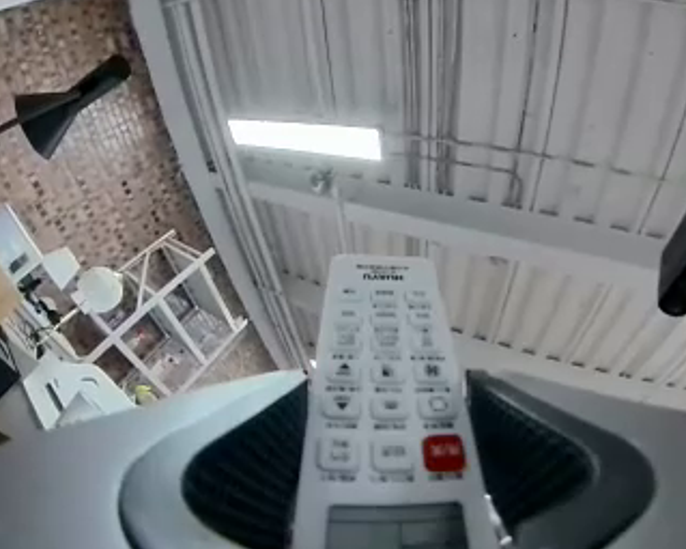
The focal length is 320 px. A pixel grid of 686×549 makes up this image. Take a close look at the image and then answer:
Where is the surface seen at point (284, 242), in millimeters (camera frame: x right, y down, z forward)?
(-661, -358, 3686)

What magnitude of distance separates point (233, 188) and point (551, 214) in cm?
265.1

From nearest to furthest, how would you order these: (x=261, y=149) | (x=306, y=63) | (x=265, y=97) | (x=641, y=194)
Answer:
(x=641, y=194)
(x=306, y=63)
(x=265, y=97)
(x=261, y=149)

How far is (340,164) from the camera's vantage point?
2562 mm

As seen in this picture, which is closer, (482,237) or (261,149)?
(482,237)

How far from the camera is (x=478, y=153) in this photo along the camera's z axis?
1.937 m

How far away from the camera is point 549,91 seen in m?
1.442

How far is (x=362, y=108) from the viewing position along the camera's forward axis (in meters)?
2.126

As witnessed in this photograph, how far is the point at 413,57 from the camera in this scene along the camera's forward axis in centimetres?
169.2

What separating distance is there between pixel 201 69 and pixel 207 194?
3.954 feet

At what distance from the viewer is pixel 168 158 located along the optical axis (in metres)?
2.582

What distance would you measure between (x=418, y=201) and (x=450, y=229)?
0.332 m

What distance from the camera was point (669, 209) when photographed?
1460 millimetres

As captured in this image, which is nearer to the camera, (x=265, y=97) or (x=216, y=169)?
(x=265, y=97)

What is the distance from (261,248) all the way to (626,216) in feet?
10.288

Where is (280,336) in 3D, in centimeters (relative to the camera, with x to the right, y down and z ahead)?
(-88.2, 89.2, 467.6)

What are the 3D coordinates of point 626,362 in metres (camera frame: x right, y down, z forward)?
(2.587, 0.938, 2.417)

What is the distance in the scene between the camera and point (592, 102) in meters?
1.348

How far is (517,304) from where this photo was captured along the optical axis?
2.612 metres

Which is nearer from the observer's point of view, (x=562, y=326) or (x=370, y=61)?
(x=370, y=61)

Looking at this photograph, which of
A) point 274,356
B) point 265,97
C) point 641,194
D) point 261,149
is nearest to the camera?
point 641,194

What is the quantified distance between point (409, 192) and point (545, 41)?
1.351m

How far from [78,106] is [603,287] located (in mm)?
2963
